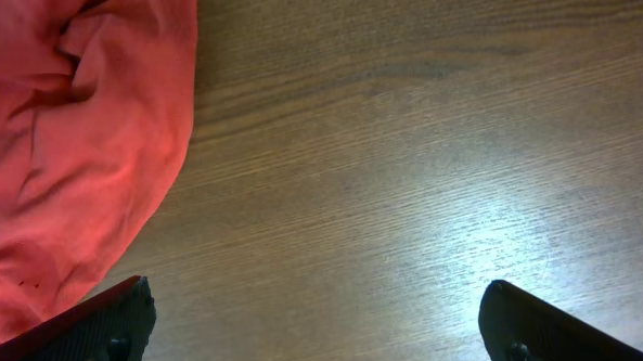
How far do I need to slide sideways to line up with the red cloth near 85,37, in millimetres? left 136
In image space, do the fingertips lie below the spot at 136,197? yes
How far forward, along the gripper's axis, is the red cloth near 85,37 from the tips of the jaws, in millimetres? 144
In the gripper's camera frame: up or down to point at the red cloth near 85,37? up
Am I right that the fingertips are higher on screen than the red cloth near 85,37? no
